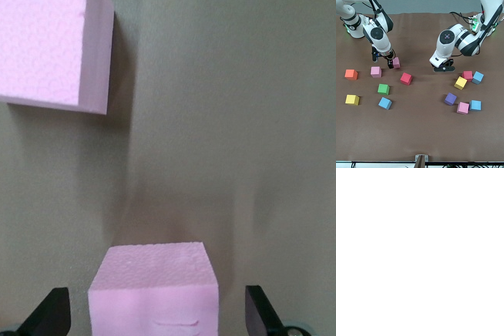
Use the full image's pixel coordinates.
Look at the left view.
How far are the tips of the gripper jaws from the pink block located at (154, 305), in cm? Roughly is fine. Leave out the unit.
4
